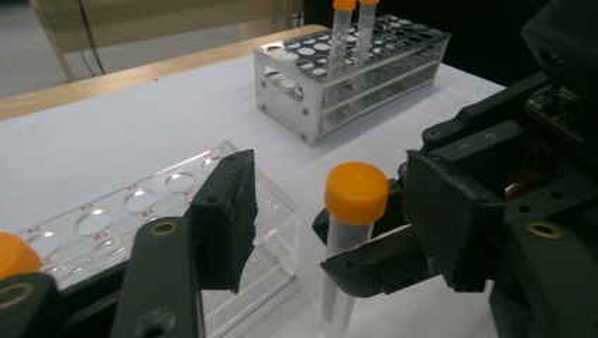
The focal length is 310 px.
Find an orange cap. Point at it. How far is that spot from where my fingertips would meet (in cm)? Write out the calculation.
Where the fingertips would meet: pixel (326, 174), depth ≈ 11.2 cm
Orange cap: pixel (356, 196), depth ≈ 9.8 cm
Forward = object depth - fingertip depth = 9.8 - 11.2 = -1.4 cm
Right of the fingertips ≈ 0.8 cm
Down from the fingertips ≈ 0.7 cm
Distance = √(forward² + right² + down²) = √((-1.4)² + 0.8² + 0.7²) = 1.8 cm
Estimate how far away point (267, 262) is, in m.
0.187
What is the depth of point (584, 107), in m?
0.107
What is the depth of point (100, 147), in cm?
30.9
